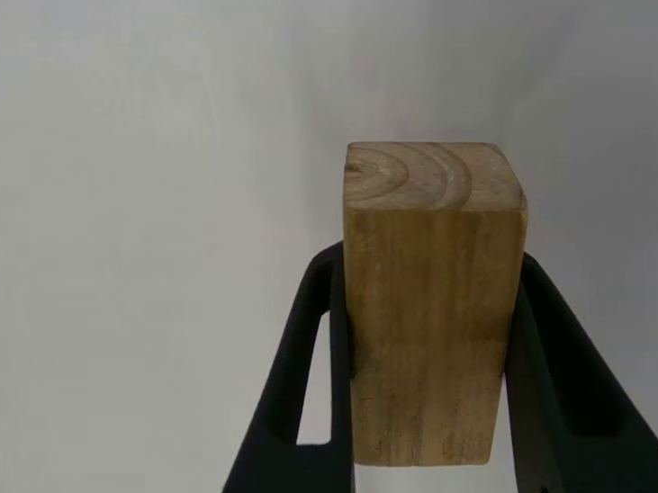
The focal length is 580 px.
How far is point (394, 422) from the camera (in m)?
0.121
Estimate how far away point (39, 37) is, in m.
0.144
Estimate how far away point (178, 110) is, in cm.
14.9
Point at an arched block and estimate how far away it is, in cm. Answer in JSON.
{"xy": [429, 296], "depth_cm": 10.5}
